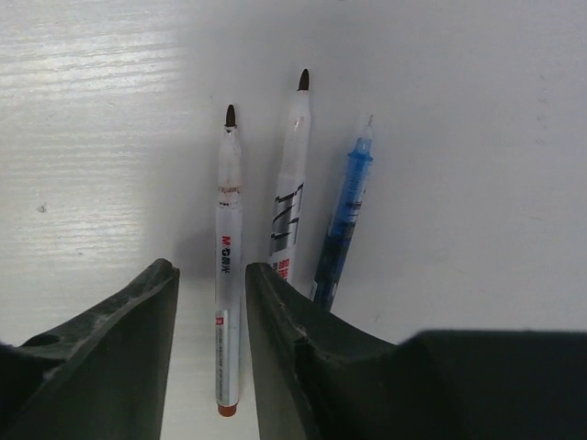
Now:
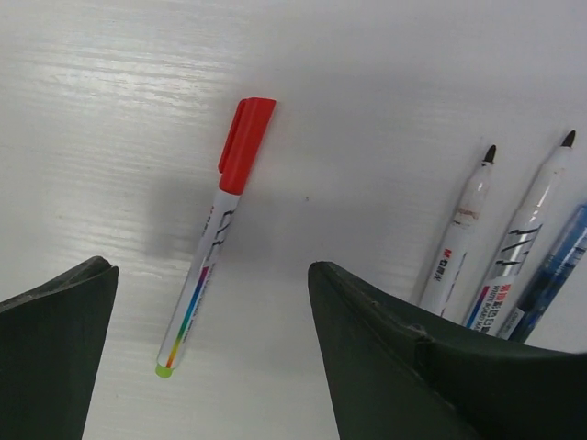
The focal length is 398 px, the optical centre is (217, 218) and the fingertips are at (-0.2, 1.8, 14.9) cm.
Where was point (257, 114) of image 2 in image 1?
out of view
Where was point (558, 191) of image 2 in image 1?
[309, 142]
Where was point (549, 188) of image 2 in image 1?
[296, 143]
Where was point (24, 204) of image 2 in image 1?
out of view
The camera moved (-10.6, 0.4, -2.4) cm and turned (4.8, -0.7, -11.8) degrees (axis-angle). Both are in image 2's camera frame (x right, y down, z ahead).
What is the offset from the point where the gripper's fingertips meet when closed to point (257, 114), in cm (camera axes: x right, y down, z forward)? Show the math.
In image 1: out of view, so can't triangulate
Estimated depth: about 16.0 cm
Right of the camera = (x - centre x) * depth / focal length = (257 - 217) * 16.0 / 398 = 1.6 cm
Down from the camera = (y - centre y) * depth / focal length = (114 - 218) * 16.0 / 398 = -4.2 cm
From the fingertips = (right, down, depth) - fingertips = (1.6, -4.2, 16.0) - (-0.2, 1.8, 14.9) = (1.8, -6.0, 1.1) cm
Between the fingers? no
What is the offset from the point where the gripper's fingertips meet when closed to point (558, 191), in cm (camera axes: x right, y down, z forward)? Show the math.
In image 1: (309, 142)
Lens distortion: small
Corrected for the turn = (309, 142) rotated by (-4.8, 0.7, 11.8) degrees = (323, 196)
Shift in x = 323 - 558 = -235 px
Pixels from centre = 323 - 217 = 106 px
Depth = (focal length * move right - pixels from centre * move ahead) / shift = (398 * (-10.6) - 106 * (-2.4)) / (-235) = (-4218.8 - (-254.4)) / (-235) = -3964.4 / (-235) = 16.9 cm
Right of the camera: about 14.7 cm
Down from the camera: about -1.2 cm
From the fingertips = (right, down, depth) - fingertips = (14.7, -1.2, 16.9) - (-0.2, 1.8, 14.9) = (14.9, -3.0, 2.0) cm
Between the fingers? no
